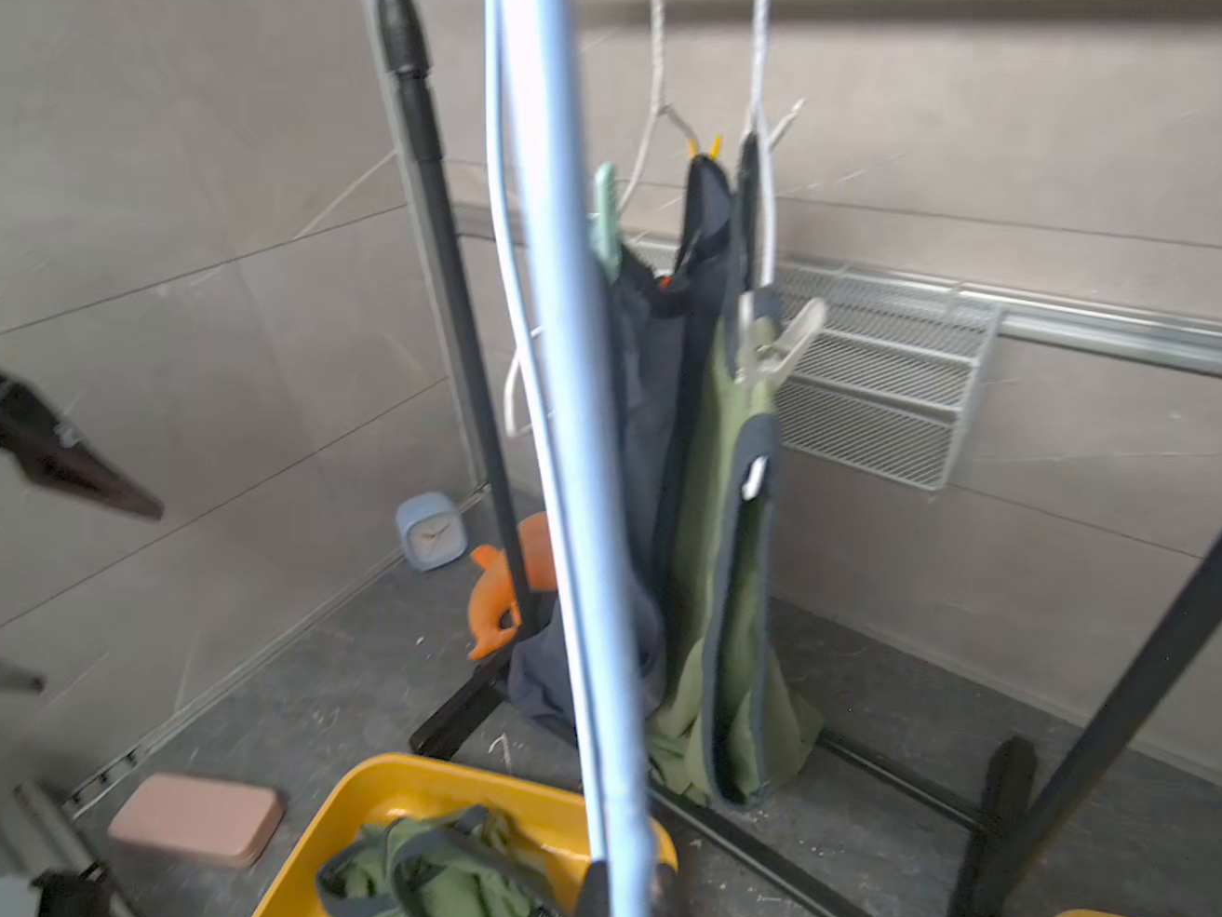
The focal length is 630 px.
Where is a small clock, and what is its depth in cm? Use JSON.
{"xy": [431, 531], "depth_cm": 93.1}
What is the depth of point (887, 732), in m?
0.733
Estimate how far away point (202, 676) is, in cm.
85.6
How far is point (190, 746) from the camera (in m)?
0.744
